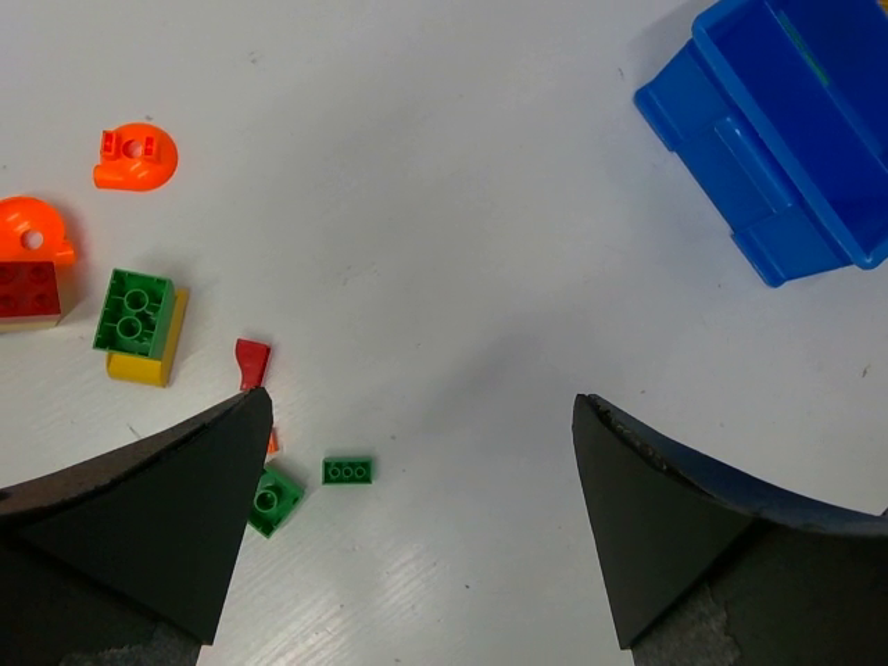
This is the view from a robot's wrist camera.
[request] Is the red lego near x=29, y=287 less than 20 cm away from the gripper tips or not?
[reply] no
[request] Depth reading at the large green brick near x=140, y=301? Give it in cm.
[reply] ~31.9 cm
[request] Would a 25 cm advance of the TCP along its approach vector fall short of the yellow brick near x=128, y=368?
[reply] no
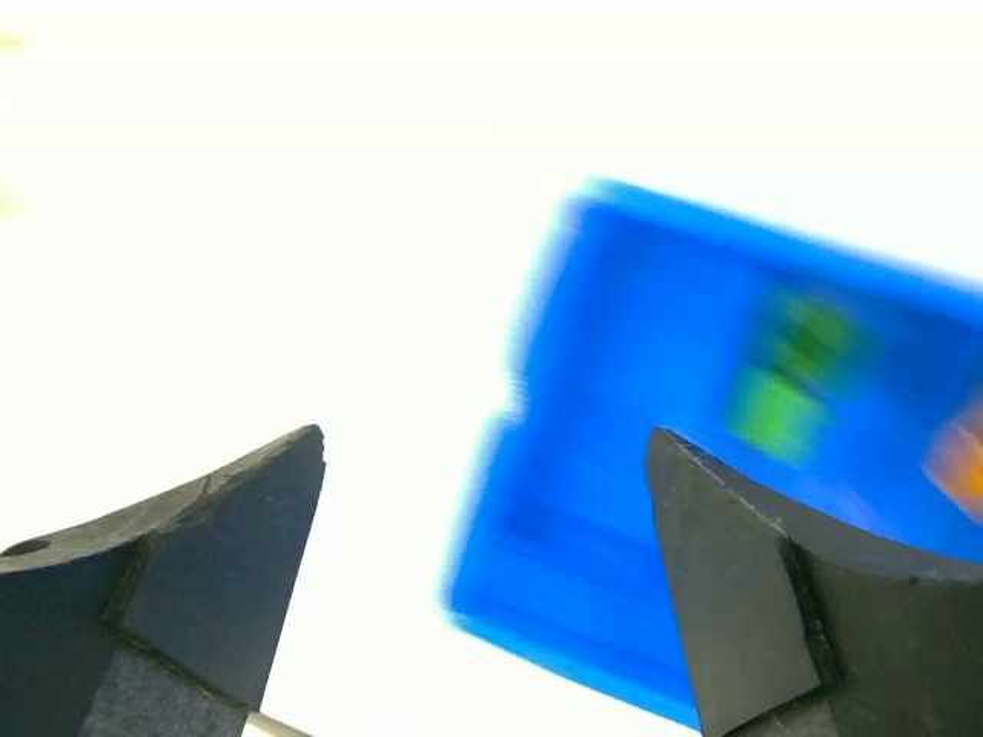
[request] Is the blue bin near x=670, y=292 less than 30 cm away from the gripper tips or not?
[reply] yes
